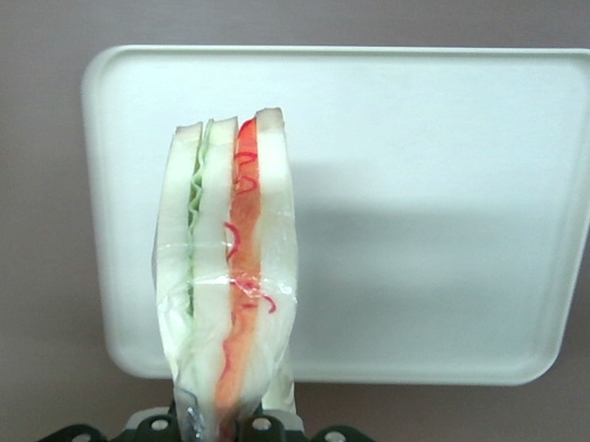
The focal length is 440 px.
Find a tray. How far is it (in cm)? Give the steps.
Position in the image: (435, 197)
Edge pixels: (347, 382), (350, 47)
Apparent span = sqrt((350 - 347)^2 + (382 - 47)^2) = 335 px
Actual span: about 27.1 cm
Distance = focal length * actual span / apparent span = 440 * 27.1 / 335 = 35.6 cm
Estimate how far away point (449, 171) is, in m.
0.333
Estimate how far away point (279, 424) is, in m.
0.118
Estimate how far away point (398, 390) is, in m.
0.390
